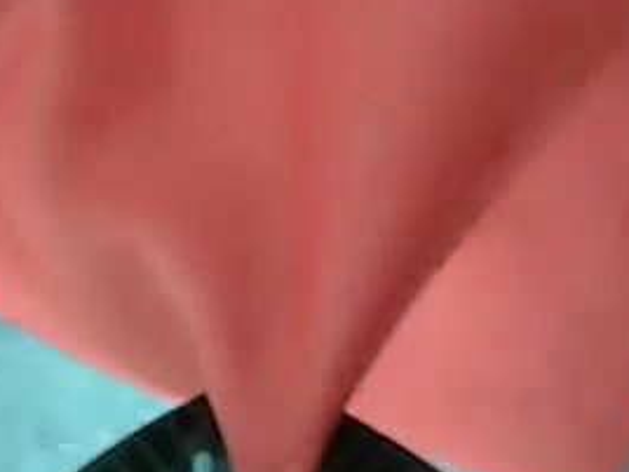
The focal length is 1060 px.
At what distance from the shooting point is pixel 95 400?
0.215 meters

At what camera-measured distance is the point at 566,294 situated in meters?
0.193

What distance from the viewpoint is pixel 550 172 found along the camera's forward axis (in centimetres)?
18.3

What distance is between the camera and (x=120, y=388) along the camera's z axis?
21.4 centimetres

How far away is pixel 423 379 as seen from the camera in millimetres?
199

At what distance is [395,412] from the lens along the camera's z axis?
7.93 inches

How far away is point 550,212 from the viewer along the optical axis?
18.6cm

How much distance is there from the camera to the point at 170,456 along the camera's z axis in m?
0.119
